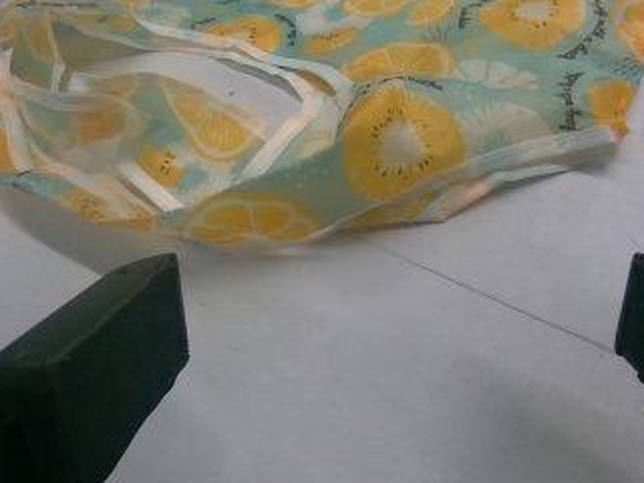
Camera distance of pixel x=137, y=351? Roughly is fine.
8 centimeters
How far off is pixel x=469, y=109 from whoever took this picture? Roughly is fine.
15 centimeters
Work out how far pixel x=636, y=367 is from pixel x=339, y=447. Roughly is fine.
8 centimeters
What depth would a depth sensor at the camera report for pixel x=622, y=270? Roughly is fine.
13 centimeters
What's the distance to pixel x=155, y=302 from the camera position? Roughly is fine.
8 centimeters
